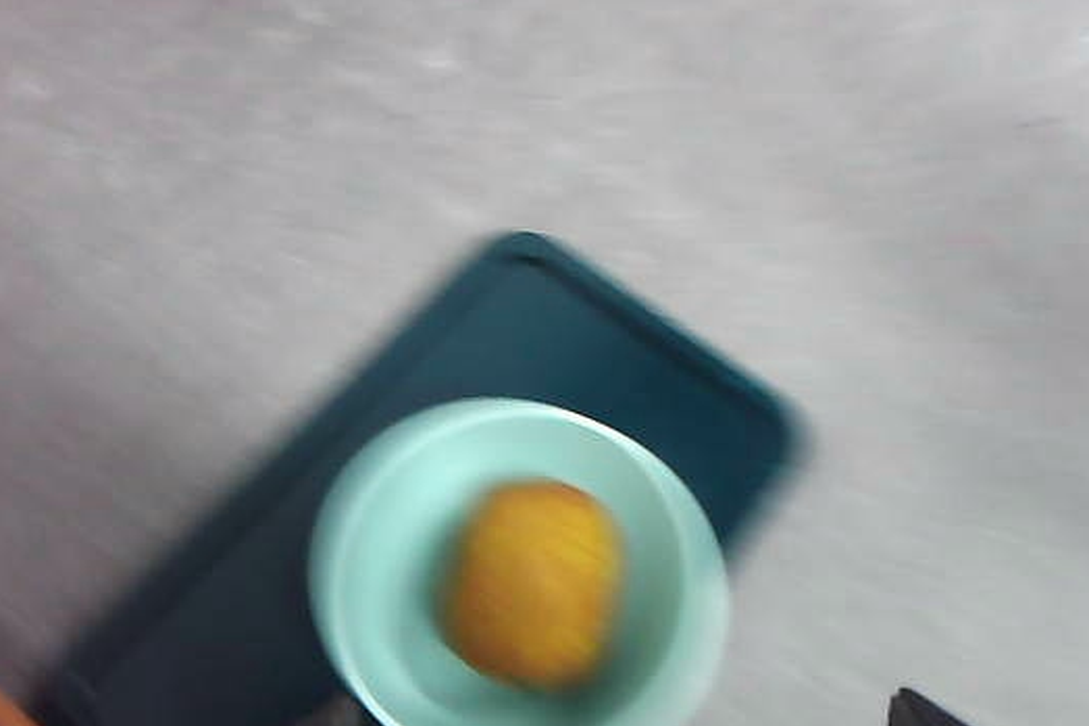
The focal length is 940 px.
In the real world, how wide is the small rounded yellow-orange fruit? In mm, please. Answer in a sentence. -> The true width of the small rounded yellow-orange fruit is 60 millimetres.
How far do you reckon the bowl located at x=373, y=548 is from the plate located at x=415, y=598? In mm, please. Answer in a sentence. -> The straight-line distance between the bowl and the plate is 29 millimetres.
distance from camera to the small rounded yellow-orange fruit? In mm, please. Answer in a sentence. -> From the viewpoint of this photo, the small rounded yellow-orange fruit is 306 millimetres away.
